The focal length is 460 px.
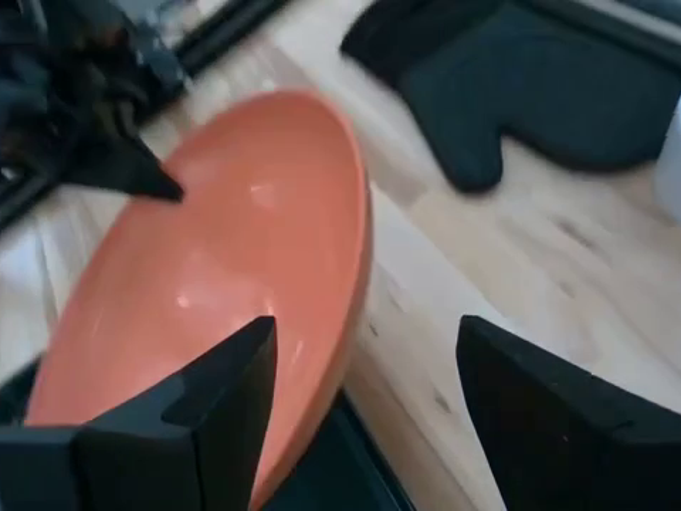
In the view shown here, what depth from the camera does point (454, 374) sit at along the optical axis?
0.33 m

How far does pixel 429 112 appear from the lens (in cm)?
43.4

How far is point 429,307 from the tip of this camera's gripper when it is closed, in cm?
25.9

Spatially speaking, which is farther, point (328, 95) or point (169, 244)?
point (328, 95)

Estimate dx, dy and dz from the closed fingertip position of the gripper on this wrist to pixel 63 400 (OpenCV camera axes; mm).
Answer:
(-166, 65, 148)

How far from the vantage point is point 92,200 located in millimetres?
579

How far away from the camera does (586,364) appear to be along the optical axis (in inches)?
12.06

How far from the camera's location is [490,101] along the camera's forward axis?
0.42 meters

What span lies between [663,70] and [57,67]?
43.7cm

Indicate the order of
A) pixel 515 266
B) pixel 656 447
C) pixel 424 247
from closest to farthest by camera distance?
pixel 656 447, pixel 515 266, pixel 424 247

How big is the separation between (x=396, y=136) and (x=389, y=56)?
103 millimetres

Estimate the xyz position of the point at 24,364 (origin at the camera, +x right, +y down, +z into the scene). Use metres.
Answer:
(-0.346, 0.119, 0.485)

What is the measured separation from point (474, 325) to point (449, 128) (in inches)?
13.68

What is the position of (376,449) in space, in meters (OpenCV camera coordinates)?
(0.024, 0.132, 0.313)

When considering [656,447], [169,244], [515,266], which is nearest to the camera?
[656,447]

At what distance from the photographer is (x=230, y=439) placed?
72 millimetres

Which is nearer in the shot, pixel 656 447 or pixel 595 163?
pixel 656 447

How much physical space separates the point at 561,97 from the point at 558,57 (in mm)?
47

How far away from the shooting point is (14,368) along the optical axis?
1.597ft

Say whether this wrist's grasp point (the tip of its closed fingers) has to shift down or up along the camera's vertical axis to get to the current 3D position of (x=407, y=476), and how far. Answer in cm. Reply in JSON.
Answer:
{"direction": "down", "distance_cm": 13.0}

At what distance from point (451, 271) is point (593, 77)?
0.20m

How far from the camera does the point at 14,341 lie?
1.666 feet

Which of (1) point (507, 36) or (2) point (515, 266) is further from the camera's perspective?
(1) point (507, 36)

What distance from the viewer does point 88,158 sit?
28.7 centimetres

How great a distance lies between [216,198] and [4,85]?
0.12 m

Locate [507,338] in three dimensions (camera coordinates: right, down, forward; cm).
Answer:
(3.3, 1.7, 9.3)

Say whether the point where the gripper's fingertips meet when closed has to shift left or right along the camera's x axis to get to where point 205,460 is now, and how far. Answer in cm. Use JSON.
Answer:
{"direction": "left", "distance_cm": 2.4}
